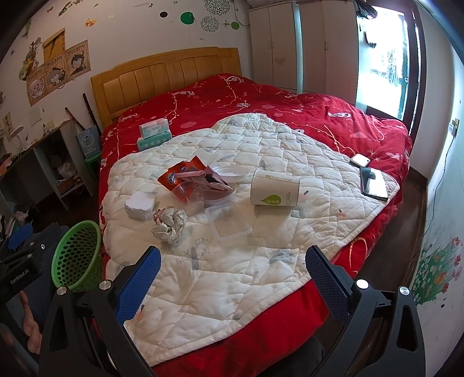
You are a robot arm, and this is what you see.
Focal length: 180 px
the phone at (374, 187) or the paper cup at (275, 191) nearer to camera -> paper cup
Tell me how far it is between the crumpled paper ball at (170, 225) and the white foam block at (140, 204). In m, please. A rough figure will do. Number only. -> 0.11
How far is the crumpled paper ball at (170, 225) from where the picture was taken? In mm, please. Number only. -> 286
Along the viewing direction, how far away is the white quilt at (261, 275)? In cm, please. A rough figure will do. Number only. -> 24
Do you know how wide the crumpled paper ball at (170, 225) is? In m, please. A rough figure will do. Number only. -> 0.05
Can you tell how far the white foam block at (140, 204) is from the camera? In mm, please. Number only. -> 337
